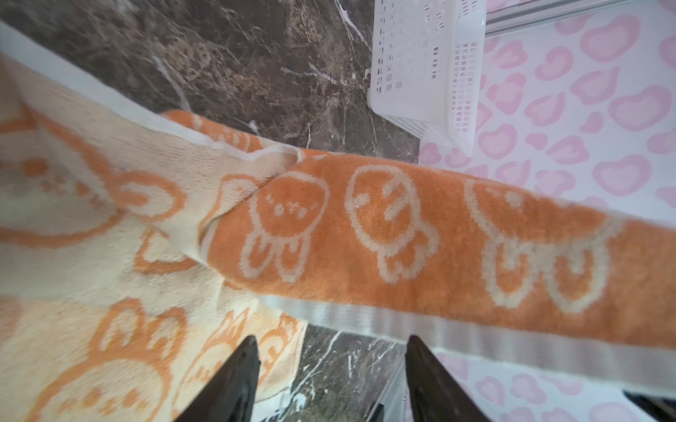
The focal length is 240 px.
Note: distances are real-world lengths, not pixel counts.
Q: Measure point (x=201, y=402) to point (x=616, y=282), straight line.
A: 13.5 centimetres
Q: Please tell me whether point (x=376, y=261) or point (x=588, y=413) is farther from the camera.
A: point (x=588, y=413)
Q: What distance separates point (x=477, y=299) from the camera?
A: 9.6 centimetres
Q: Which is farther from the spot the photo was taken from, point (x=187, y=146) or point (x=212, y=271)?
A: point (x=212, y=271)
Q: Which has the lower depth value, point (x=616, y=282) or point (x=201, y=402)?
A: point (x=201, y=402)
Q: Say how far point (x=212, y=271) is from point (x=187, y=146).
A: 7.9 centimetres
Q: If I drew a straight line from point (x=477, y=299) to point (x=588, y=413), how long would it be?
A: 72.1 centimetres
